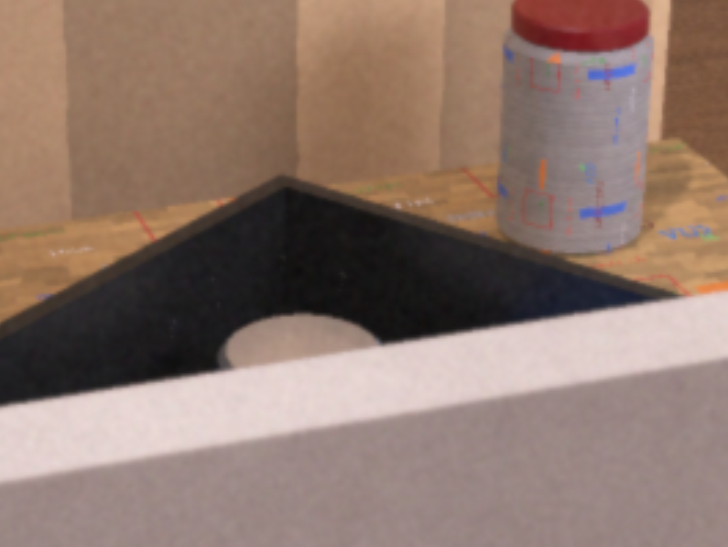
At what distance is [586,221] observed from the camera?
1365 millimetres

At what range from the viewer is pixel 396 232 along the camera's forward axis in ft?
4.093

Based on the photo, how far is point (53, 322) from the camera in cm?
114.6

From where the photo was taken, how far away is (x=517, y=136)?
1360mm

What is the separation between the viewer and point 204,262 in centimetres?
123.8

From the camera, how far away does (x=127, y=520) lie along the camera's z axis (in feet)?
1.073

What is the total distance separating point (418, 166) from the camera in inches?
60.70

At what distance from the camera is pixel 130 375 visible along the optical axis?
3.969 ft
